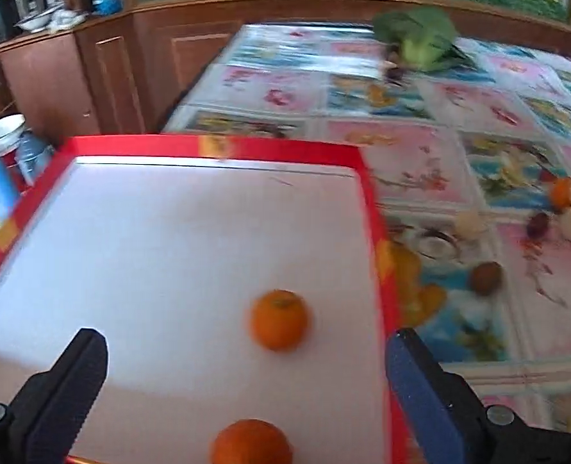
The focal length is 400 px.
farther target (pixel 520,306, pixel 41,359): pixel 520,306
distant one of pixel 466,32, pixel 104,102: pixel 104,102
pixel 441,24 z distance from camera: 49.1 cm
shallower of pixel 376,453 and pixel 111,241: pixel 376,453
